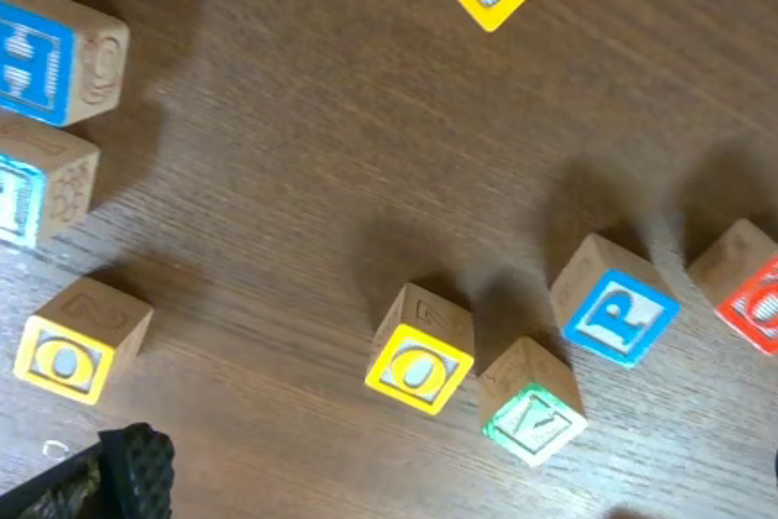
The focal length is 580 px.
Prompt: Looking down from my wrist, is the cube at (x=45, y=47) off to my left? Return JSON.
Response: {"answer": true}

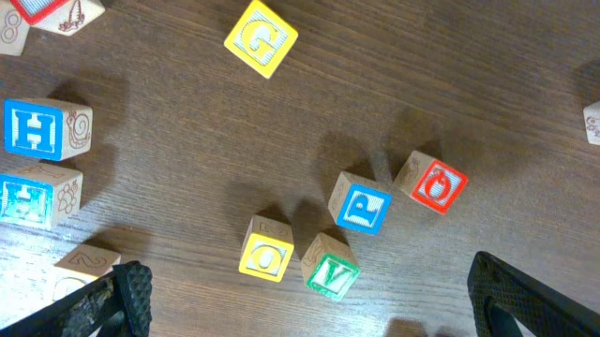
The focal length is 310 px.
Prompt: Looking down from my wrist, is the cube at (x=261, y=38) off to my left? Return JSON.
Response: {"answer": true}

